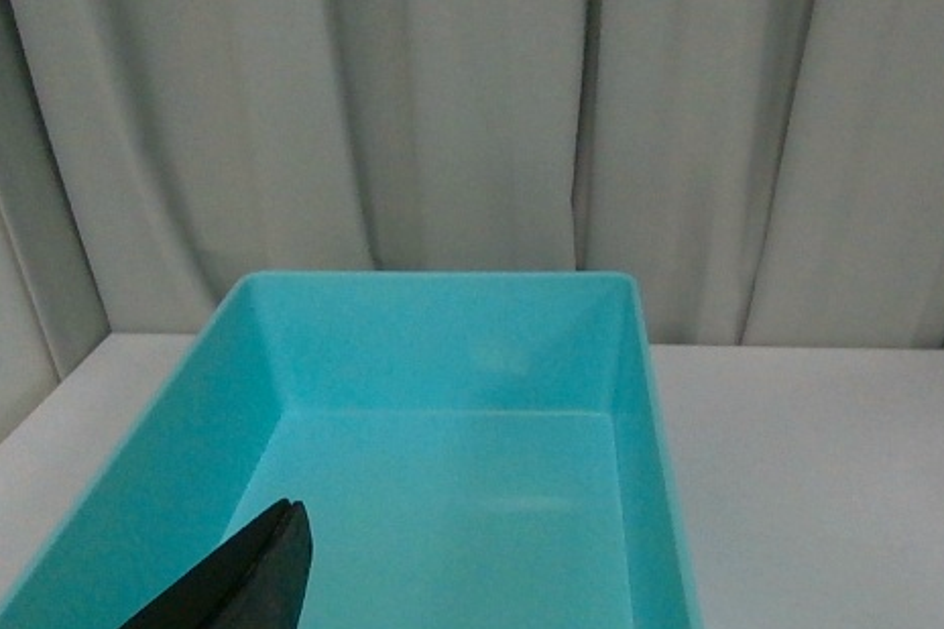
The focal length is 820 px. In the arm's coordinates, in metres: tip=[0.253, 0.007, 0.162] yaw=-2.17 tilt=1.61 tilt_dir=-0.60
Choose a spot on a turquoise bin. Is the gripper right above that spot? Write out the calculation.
Turquoise bin: pixel (666, 505)
Going straight down, the gripper lands: below the image
Gap right in the image: about 0.040 m
Gap up in the image: about 0.169 m
Image right, in the arm's axes = (cos(yaw), sin(yaw)) = (cos(-2.17), sin(-2.17)) = (-0.564, -0.826)
Image up, in the arm's axes = (-sin(yaw), cos(yaw)) = (0.826, -0.564)
Move = gap right * image right + gap up * image up = 0.040 * (-0.564, -0.826) + 0.169 * (0.826, -0.564) = (0.117, -0.128) m
New position = tip + move = (0.253, 0.007) + (0.117, -0.128) = (0.370, -0.121) m
Length of the move = sqrt(0.117^2 + (-0.128)^2) = 0.173 m
Lined up (within 0.02 m)? 0.173 >= 0.02, so no
